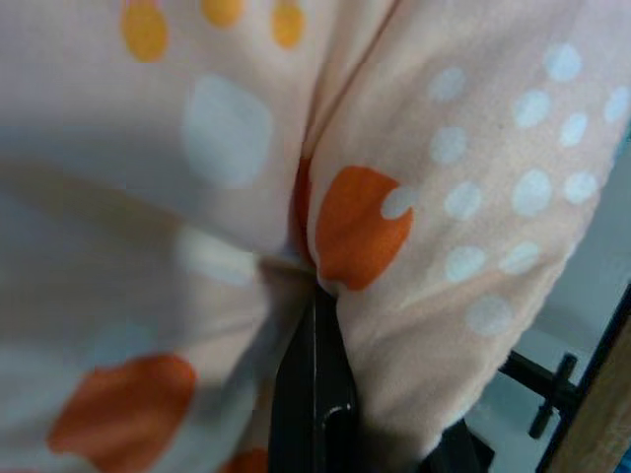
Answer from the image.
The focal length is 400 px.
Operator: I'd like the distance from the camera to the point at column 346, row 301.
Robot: 7.5 centimeters
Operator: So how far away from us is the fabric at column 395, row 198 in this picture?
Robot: 6.9 centimeters
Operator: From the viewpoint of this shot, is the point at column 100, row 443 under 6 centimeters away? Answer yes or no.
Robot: No
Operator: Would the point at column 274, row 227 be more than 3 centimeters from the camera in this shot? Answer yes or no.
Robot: Yes
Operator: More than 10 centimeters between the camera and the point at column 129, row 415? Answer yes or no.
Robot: No
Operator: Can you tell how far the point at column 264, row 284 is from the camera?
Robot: 8.9 centimeters
